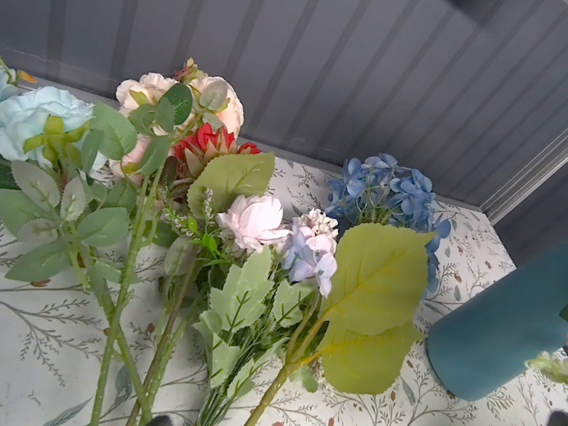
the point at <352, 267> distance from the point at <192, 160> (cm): 17.7
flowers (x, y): <253, 222>
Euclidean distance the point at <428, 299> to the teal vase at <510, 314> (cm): 16.2
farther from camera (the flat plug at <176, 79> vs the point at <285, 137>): Not visible.
